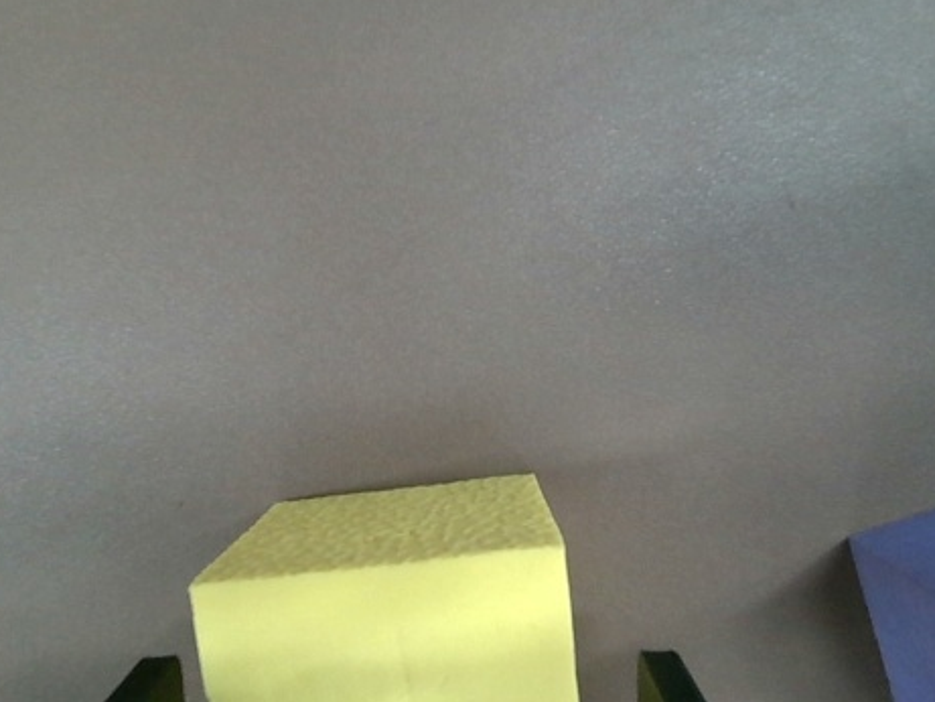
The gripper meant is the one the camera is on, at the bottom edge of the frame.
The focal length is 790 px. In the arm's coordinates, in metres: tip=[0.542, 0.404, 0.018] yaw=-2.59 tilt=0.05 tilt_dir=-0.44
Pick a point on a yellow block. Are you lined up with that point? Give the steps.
Yellow block: at (394, 674)
Going straight down, the gripper lands at: (411, 668)
Error right in the image ≈ 0.002 m
Error up in the image ≈ 0.018 m
Image right, in the arm's axes = (cos(yaw), sin(yaw)) = (cos(-2.59), sin(-2.59)) = (-0.852, -0.524)
Image up, in the arm's axes = (-sin(yaw), cos(yaw)) = (0.524, -0.852)
Move = error right × image right + error up × image up = 0.002 × (-0.852, -0.524) + 0.018 × (0.524, -0.852) = (0.008, -0.016) m
Target = tip + move = (0.542, 0.404) + (0.008, -0.016) = (0.550, 0.388) m
Distance to move = √(0.008² + (-0.016)²) = 0.018 m
Lined up (within 0.02 m)? 0.018 < 0.02, so yes
